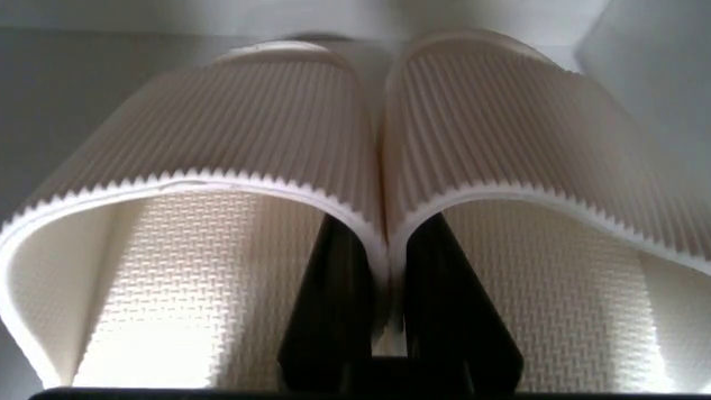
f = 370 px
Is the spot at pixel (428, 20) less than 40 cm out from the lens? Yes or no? yes
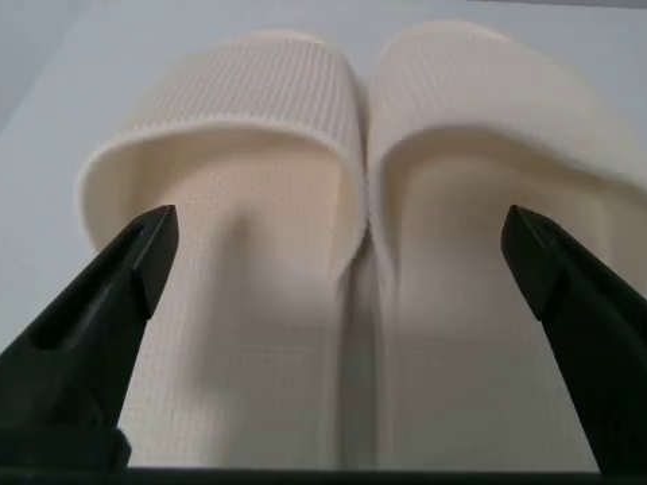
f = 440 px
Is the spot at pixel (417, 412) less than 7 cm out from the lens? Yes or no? no
